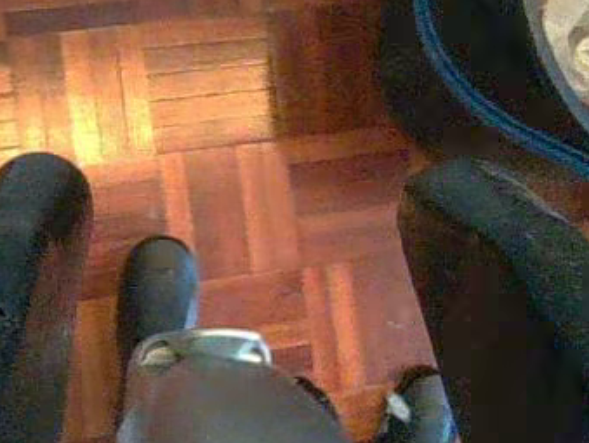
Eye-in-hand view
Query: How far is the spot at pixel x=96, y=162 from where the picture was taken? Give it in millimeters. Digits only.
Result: 621
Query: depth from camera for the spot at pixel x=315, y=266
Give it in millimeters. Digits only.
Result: 687
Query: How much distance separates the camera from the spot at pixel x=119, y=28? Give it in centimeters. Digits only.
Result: 62.1
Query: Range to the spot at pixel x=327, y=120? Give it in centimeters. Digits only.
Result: 68.2
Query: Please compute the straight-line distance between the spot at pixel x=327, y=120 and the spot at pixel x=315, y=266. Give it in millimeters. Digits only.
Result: 140
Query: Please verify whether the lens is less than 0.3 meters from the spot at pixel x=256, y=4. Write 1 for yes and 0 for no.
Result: 0
